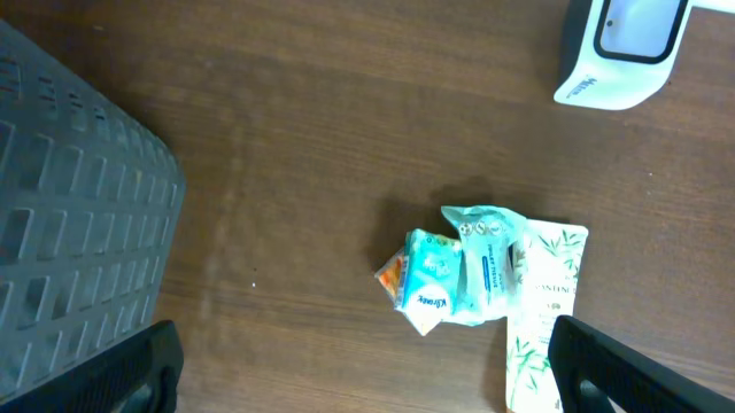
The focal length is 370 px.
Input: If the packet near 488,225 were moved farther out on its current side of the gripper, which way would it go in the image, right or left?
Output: Right
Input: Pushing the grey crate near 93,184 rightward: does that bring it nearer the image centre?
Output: Yes
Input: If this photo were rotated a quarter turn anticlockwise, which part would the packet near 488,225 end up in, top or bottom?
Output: Top
